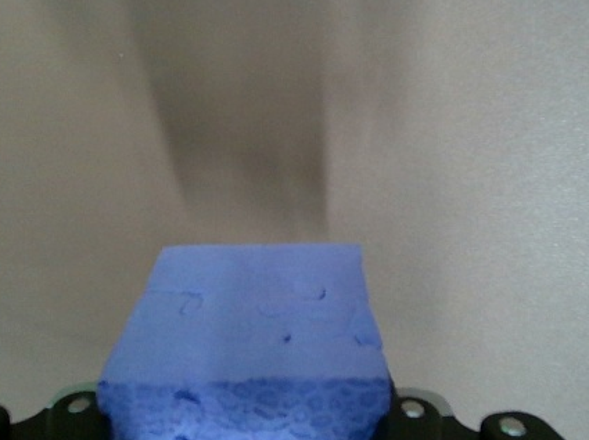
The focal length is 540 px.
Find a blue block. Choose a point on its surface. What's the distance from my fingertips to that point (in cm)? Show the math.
Where the fingertips would meet: pixel (260, 374), depth ≈ 16.4 cm
Blue block: pixel (244, 386), depth ≈ 10.5 cm
Forward = object depth − fingertip depth = 10.5 − 16.4 = -5.9 cm
Right of the fingertips ≈ 0.1 cm
Down from the fingertips ≈ -2.0 cm
Distance = √(forward² + right² + down²) = √((-5.9)² + 0.1² + (-2.0)²) = 6.2 cm
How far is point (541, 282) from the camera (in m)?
0.214
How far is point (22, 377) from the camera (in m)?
0.317
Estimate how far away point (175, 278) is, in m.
0.141
